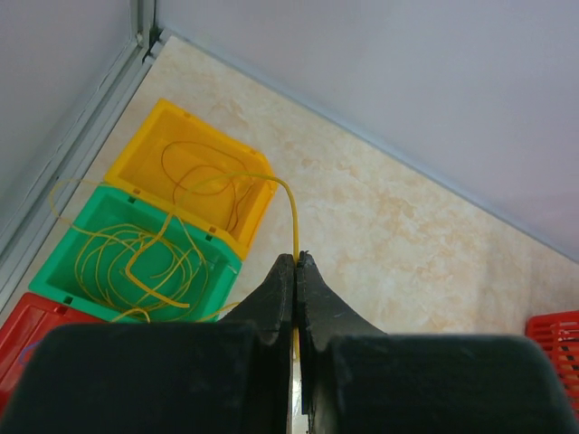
1. Where along the depth axis is the yellow bin at pixel x=175, y=151, counting from the camera? [centimetres] No need to be exact. Say it as you would aloud.
forty-eight centimetres
2. How long is the yellow bin at pixel x=175, y=151 please? [centimetres] No need to be exact. Say it as you would aloud.
eighteen centimetres
3. How far from the camera would you say the green tray at pixel x=109, y=207 is? [centimetres] No need to be exact. Say it as you would aloud.
thirty-nine centimetres
